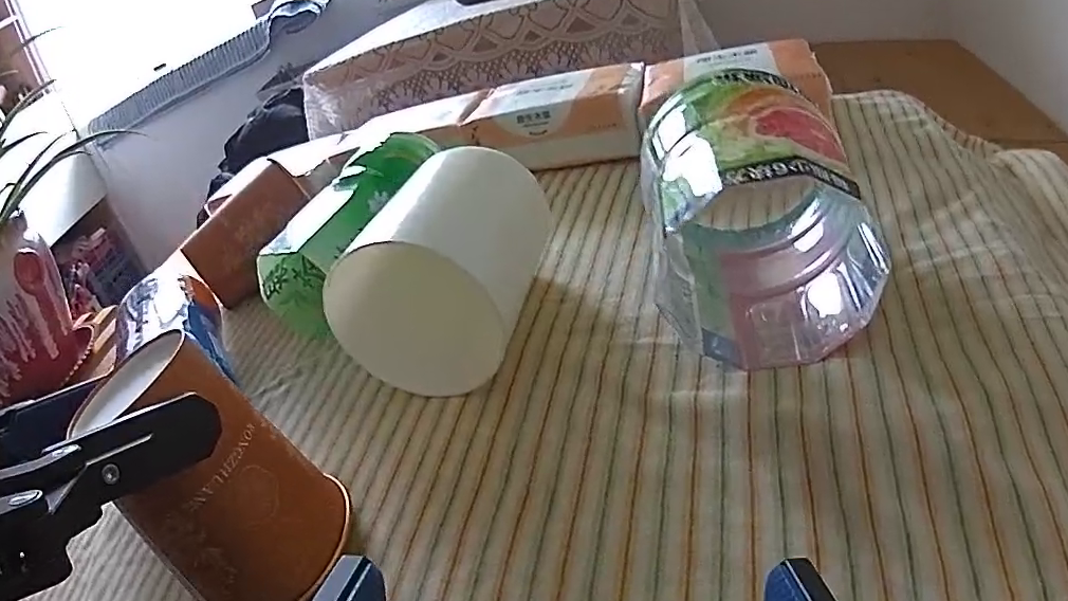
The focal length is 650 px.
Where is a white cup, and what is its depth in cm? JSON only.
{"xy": [424, 297], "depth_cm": 23.1}
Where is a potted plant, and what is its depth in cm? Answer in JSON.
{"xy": [14, 322], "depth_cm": 36.8}
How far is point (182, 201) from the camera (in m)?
2.141
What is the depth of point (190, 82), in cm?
176.5
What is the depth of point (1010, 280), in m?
0.220
